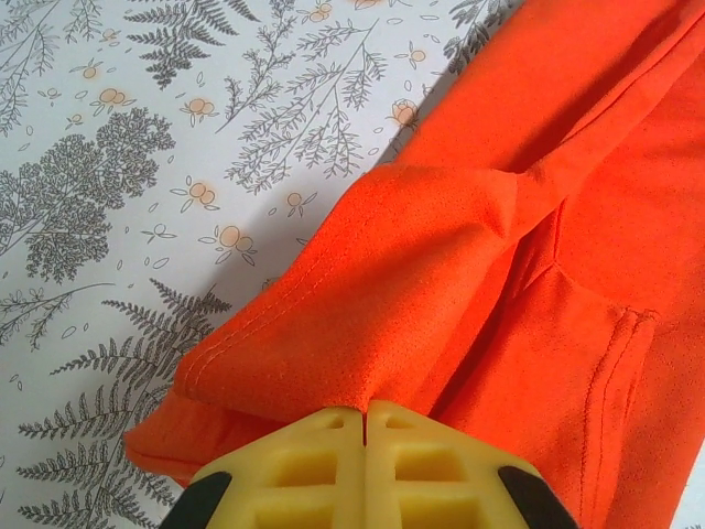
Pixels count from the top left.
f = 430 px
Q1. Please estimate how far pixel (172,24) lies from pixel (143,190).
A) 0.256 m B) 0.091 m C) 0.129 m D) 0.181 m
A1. C

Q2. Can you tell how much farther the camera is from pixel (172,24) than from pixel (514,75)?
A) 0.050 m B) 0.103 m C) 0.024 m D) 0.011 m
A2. A

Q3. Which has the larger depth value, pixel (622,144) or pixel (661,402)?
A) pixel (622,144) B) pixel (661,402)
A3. A

